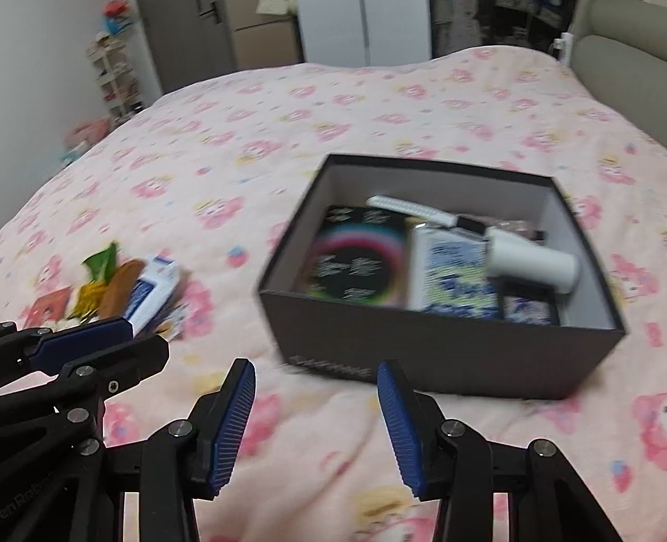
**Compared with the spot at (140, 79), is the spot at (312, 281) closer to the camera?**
Yes

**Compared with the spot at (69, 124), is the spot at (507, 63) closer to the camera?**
Yes

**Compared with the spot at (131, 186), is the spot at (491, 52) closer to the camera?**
No

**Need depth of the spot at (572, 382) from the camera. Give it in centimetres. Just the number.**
21.6

